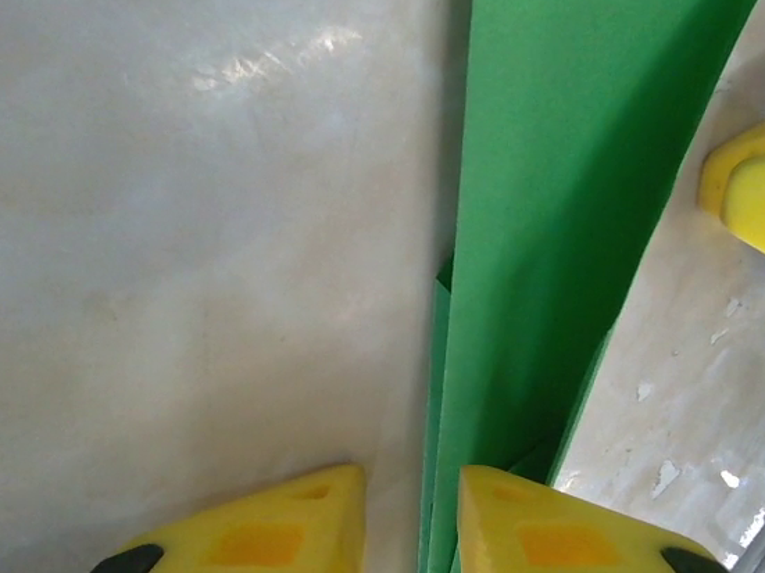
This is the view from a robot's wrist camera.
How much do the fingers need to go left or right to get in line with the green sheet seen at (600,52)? Looks like 3.3 cm to the right.
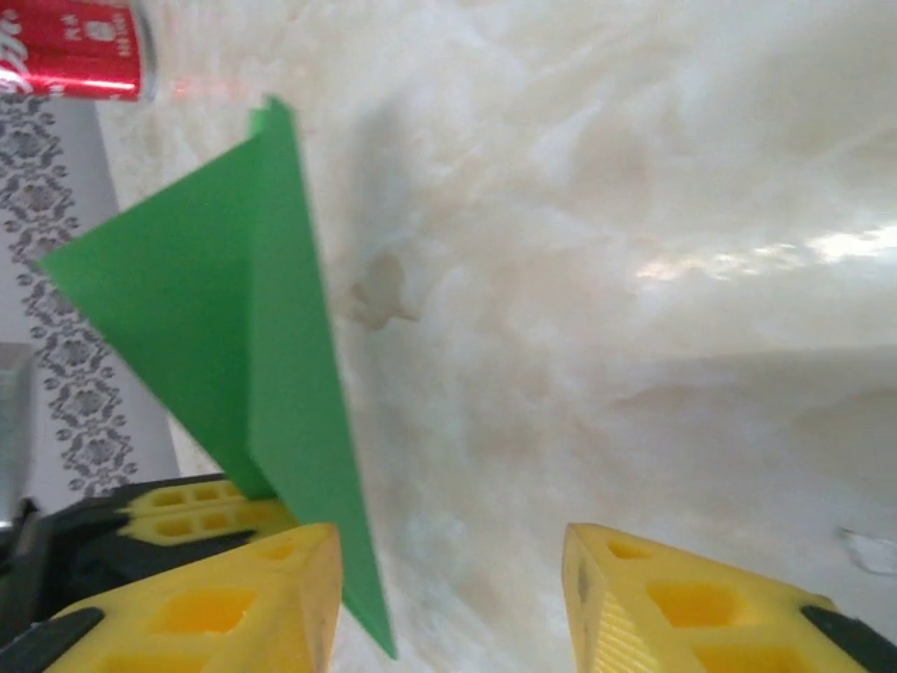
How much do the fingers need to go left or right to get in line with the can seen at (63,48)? Looks like 24.3 cm to the left.
